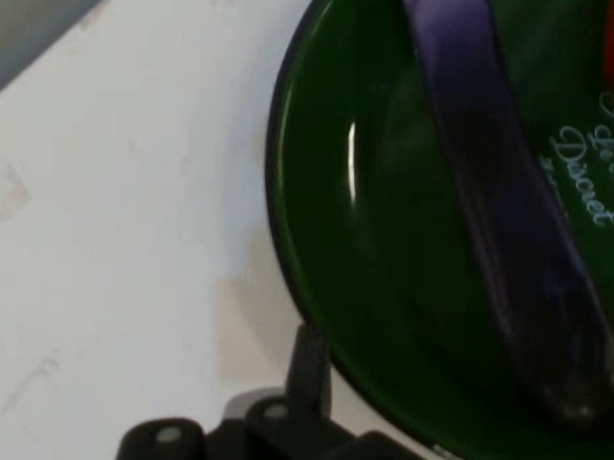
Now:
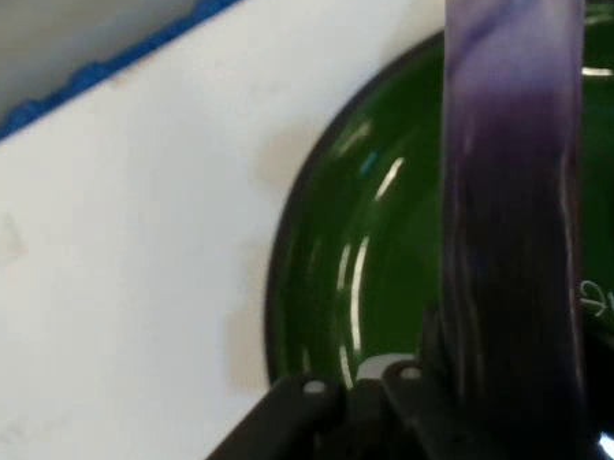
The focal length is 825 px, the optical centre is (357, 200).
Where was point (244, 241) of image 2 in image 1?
[234, 151]
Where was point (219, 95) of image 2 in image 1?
[185, 16]
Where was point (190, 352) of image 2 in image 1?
[204, 262]
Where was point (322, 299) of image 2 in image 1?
[315, 187]
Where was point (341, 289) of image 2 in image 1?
[332, 176]
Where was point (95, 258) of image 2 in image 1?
[98, 192]
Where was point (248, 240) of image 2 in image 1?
[238, 149]
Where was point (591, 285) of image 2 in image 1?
[570, 130]
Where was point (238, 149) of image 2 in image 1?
[213, 65]
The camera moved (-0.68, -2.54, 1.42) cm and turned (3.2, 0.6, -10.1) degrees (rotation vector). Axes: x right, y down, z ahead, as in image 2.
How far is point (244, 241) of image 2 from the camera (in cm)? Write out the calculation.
Same point in image 1: (234, 151)
Lens distortion: small
With the camera's turn undone = (234, 151) rotated by (-3.2, -0.6, 10.1) degrees = (232, 175)
Shift in y = 175 - 241 = -66 px
Pixels from centre = 175 - 200 = -25 px
Depth = (focal length * move down - pixels from centre * move ahead) / shift = (825 * (-2.54) - (-25) * 1.42) / (-66) = (-2095.5 - (-35.5)) / (-66) = -2060 / (-66) = 31.2 cm
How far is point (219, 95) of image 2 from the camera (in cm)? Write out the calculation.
Same point in image 1: (185, 16)
Lens distortion: small
With the camera's turn undone = (185, 16) rotated by (-3.2, -0.6, 10.1) degrees = (209, 36)
Shift in y = 36 - 95 = -59 px
Pixels from centre = 36 - 200 = -164 px
Depth = (focal length * move down - pixels from centre * move ahead) / shift = (825 * (-2.54) - (-164) * 1.42) / (-59) = (-2095.5 - (-232.88)) / (-59) = -1862.62 / (-59) = 31.6 cm
